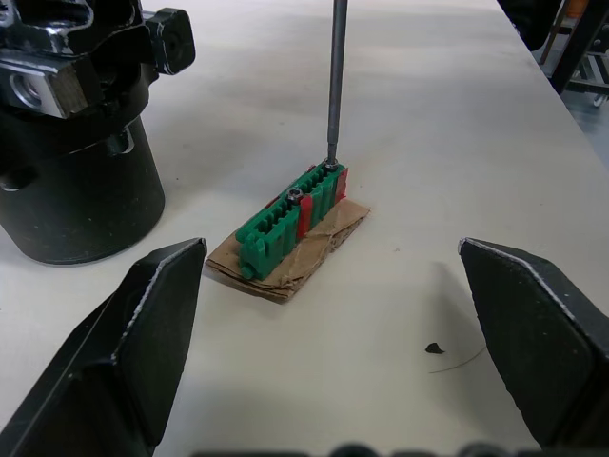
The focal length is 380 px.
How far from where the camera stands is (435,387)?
3.40 inches

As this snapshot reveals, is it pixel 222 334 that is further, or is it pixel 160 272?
pixel 222 334

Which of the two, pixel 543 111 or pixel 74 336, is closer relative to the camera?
pixel 74 336

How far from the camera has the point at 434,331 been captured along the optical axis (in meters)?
0.097

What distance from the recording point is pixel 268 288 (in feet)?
0.337

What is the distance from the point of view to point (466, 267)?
99 millimetres

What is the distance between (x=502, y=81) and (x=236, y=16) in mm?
196

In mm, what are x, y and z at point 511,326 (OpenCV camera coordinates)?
(43, 21, 76)

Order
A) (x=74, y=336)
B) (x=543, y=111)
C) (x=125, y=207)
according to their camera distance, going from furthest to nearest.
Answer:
(x=543, y=111) > (x=125, y=207) > (x=74, y=336)

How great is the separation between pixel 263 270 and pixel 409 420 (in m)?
0.049

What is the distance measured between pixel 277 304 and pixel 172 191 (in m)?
0.063

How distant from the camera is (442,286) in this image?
10.7 cm

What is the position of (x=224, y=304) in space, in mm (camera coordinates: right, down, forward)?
(-22, 21, 102)

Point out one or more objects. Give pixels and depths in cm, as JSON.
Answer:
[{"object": "small green block", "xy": [290, 224], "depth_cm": 10.3}]

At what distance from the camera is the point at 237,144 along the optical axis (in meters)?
0.158

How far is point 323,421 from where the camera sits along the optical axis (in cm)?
8.1

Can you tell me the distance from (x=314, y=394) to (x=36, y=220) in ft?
0.277

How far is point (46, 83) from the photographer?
0.066 meters
